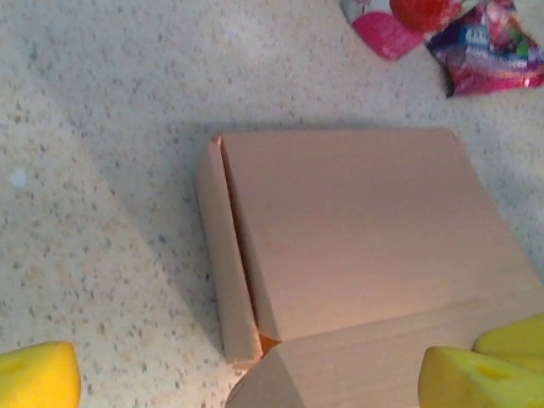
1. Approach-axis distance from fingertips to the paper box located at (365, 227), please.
4.9 inches along the approach axis.
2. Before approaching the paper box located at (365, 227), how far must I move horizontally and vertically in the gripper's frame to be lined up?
It's 2.1 inches right and 1.6 inches down in the gripper's frame.
